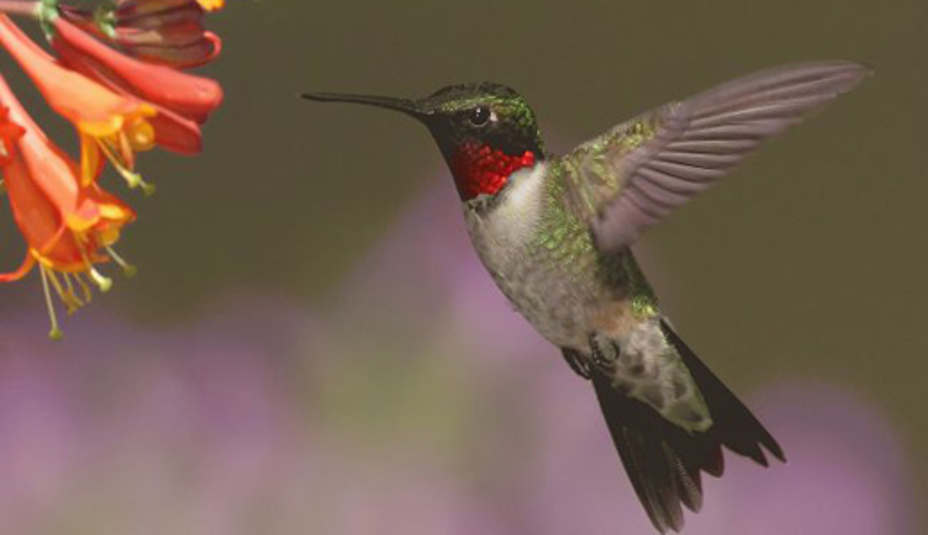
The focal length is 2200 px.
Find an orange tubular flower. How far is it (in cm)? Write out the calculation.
Pixel: (143, 84)
Edge pixels: (52, 27), (202, 122)
Size in the image = √((202 − 52)² + (122 − 27)²) = 178 px
Physical size ≈ 2.5 cm
Distance from the camera = focal length × physical size / size in the image = 2200 × 2.5 / 178 = 30.9 cm
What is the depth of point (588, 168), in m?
0.419
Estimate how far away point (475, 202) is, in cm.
39.7
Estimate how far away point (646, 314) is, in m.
0.441
